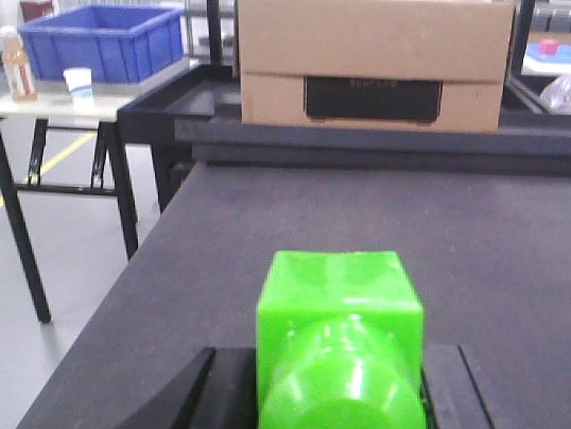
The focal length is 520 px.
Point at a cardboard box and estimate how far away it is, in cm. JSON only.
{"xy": [374, 58], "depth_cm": 89.3}
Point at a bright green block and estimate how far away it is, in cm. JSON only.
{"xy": [341, 349], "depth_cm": 8.7}
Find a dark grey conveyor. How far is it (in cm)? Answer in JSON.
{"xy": [511, 276], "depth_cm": 66.7}
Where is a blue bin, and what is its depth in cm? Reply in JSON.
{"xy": [101, 40], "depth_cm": 139.7}
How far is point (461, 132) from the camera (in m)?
0.922
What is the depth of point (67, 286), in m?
1.840
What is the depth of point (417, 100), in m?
0.925
